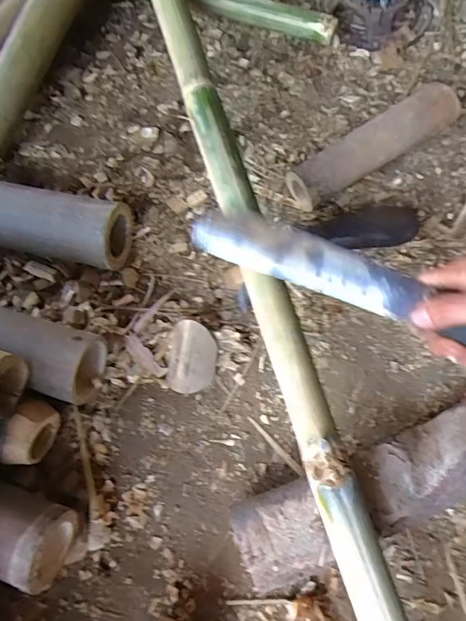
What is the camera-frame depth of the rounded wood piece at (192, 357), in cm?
48.4
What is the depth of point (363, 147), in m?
0.525
